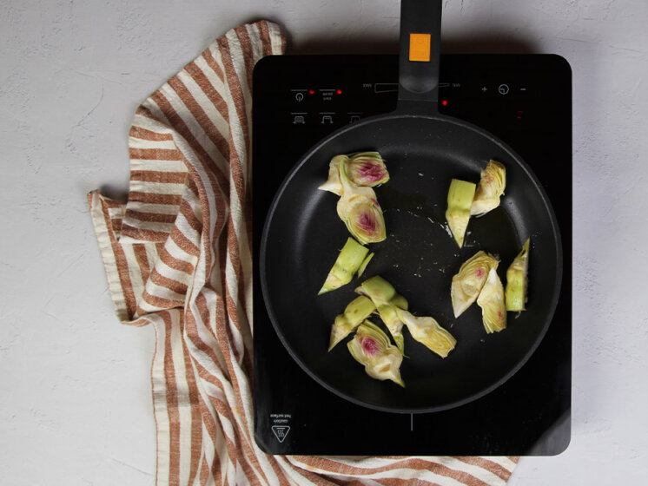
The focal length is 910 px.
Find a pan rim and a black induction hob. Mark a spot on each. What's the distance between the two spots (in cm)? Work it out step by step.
Pan rim: pixel (550, 219), depth ~ 78.4 cm
Black induction hob: pixel (481, 103), depth ~ 81.2 cm
Gap in the image plane ~ 11.9 cm
Depth gap = 81.2 - 78.4 = 2.8 cm
Distance = sqrt(gap in the image plane**2 + depth gap**2) = sqrt(11.9**2 + 2.8**2) = 12.2 cm
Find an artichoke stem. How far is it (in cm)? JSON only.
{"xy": [518, 280], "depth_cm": 81.1}
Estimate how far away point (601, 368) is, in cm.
86.1
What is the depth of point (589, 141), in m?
0.852
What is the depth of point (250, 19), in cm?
86.0
